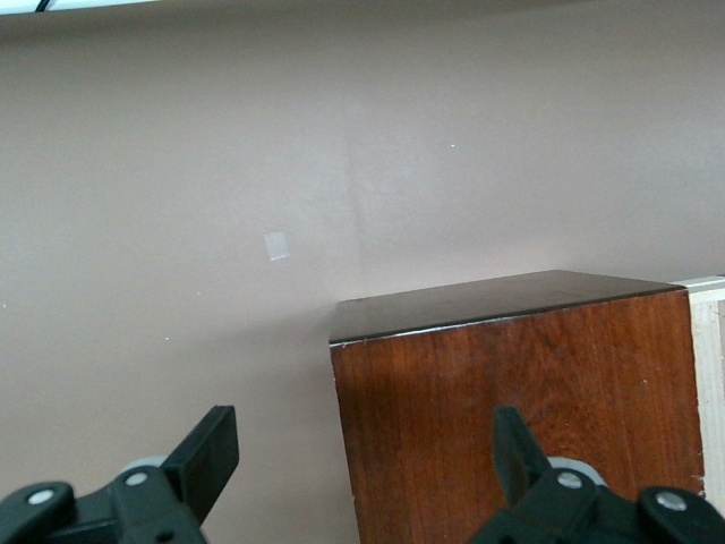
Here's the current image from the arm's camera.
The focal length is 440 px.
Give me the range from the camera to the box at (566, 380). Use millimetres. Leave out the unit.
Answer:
308
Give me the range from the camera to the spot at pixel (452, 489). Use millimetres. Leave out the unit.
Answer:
310
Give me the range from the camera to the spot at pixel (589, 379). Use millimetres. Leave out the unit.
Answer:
308
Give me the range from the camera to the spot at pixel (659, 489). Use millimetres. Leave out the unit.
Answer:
99
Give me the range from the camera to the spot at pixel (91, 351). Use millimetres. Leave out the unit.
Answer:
504
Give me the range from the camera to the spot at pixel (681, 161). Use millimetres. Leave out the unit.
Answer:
512
